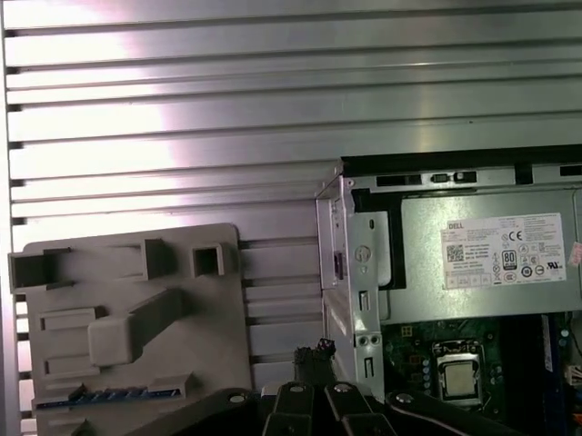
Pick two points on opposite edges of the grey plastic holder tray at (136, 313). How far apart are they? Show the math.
Physical span ~ 21.7 cm
Edges: (31, 343), (245, 322)
Span in pixels = sqrt((245 - 31)**2 + (343 - 322)**2) = 215 px
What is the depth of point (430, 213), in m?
0.220
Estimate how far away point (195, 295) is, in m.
0.365
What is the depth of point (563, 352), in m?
0.356
